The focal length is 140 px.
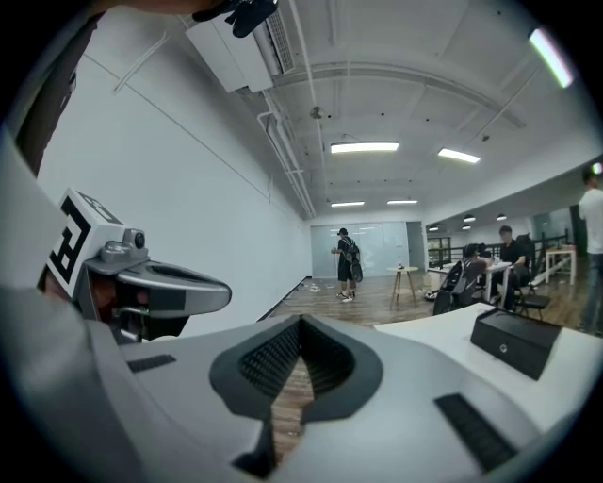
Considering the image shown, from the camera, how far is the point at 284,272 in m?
3.228

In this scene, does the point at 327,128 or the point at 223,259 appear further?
the point at 327,128

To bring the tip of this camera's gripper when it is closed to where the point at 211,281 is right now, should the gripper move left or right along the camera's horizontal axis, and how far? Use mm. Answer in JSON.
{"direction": "left", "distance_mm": 87}

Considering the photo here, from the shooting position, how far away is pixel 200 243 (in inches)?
42.91

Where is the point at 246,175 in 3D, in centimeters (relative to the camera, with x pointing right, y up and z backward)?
(-80.1, 97.7, -183.4)

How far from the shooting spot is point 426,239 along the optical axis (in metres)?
4.724

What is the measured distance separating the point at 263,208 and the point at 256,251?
2.562ft

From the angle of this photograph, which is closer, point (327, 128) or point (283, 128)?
point (283, 128)

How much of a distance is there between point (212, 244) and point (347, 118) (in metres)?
3.097

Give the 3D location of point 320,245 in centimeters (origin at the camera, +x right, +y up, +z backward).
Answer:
(75.0, -5.2, -583.4)

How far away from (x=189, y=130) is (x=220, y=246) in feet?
3.767

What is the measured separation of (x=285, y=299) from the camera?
3209 mm

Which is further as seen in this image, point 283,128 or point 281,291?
point 281,291

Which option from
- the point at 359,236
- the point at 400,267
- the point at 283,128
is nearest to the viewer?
the point at 283,128

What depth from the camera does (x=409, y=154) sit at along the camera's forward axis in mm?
2901

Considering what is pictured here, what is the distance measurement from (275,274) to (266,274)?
1.414ft

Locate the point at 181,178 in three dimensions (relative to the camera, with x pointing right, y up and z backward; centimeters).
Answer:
(-96.7, 52.5, -87.0)

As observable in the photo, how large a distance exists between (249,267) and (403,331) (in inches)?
71.52

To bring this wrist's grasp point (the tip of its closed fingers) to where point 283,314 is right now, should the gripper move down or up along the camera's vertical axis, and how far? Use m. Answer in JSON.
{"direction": "down", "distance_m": 1.194}

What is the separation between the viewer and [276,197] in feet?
9.806

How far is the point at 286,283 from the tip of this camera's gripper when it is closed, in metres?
3.434

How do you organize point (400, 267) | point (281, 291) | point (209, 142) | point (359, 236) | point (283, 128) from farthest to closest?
1. point (359, 236)
2. point (281, 291)
3. point (400, 267)
4. point (283, 128)
5. point (209, 142)

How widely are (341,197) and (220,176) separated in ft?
17.301

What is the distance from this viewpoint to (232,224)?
154.7cm

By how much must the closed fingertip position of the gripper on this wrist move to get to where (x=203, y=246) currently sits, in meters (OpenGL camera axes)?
(-0.881, 0.034, -1.025)

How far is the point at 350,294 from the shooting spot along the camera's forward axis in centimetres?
318.0

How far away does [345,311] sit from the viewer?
2.343 metres
